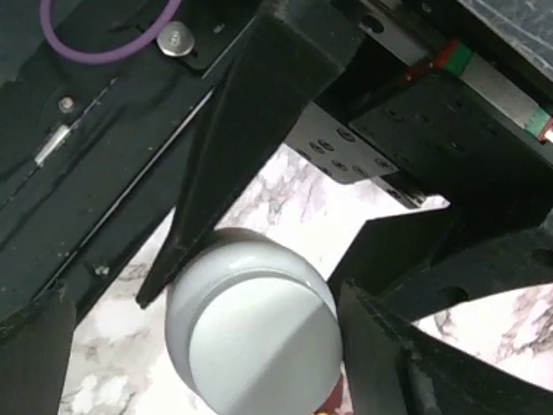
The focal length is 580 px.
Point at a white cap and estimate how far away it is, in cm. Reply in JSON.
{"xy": [254, 332], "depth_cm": 14.0}
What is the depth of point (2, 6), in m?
0.450
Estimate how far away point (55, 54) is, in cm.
44.8
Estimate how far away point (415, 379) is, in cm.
8.9
